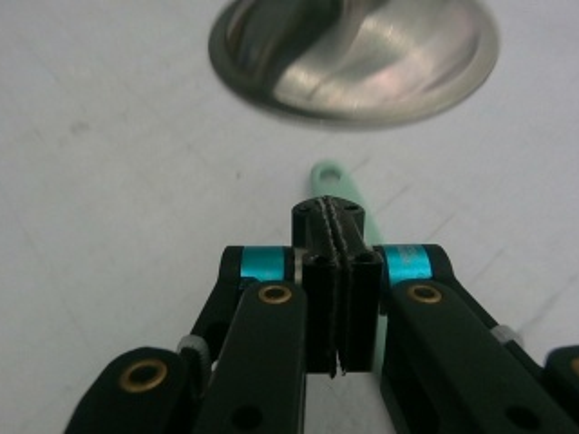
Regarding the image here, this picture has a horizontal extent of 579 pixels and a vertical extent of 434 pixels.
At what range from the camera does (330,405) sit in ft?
0.337

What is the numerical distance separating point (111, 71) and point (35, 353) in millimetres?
143

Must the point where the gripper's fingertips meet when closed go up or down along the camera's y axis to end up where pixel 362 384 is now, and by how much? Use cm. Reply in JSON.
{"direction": "down", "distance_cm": 3.6}

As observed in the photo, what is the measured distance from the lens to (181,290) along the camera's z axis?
12.6cm

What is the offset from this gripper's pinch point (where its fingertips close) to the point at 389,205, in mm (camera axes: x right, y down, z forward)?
(28, -13, 25)

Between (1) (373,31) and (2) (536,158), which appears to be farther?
(1) (373,31)

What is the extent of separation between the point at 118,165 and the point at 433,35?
16.0cm

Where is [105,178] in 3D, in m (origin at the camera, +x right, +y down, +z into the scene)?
(-0.074, -0.016, 0.157)

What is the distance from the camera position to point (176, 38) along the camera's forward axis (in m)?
0.212

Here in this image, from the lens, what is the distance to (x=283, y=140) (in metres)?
0.161

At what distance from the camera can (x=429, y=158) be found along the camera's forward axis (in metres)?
0.148

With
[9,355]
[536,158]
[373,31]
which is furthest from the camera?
[373,31]

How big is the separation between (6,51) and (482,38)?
0.255m

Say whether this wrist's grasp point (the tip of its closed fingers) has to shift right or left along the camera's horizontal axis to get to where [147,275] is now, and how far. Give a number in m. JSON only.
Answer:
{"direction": "left", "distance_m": 0.054}

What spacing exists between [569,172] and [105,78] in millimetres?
207

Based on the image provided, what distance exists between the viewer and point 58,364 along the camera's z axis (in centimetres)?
11.5

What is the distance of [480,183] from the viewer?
0.139 m

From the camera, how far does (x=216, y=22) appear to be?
214mm

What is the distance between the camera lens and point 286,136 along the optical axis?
0.162m

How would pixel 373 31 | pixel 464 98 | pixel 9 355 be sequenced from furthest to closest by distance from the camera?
pixel 373 31 → pixel 464 98 → pixel 9 355

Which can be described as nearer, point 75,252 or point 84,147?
point 75,252

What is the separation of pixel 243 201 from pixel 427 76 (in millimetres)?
102

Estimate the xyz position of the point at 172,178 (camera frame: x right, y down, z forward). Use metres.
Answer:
(-0.046, -0.015, 0.154)

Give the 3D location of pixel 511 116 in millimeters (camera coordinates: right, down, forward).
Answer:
(88, -40, 157)

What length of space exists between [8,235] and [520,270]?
177mm

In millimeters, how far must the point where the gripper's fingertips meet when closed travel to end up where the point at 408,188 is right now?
49

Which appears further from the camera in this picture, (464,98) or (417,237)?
(464,98)
